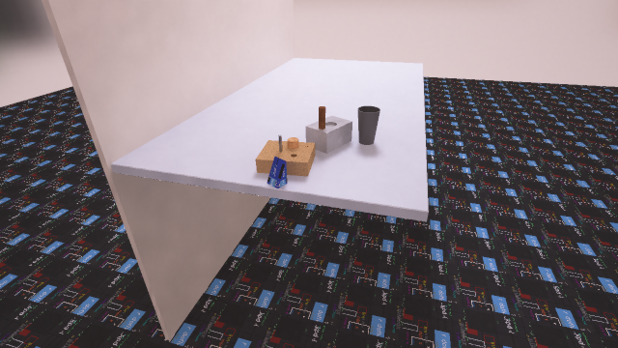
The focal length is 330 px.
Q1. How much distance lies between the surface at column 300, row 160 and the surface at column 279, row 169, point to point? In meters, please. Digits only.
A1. 0.07

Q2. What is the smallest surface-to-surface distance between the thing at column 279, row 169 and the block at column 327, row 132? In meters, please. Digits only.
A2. 0.20

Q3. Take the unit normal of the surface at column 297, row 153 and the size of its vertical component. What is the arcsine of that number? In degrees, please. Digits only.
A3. 89

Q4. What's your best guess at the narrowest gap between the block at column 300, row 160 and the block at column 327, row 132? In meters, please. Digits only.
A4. 0.03

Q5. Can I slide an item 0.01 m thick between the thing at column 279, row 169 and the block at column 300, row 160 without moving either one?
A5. Yes.

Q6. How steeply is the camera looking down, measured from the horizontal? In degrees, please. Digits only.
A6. 30

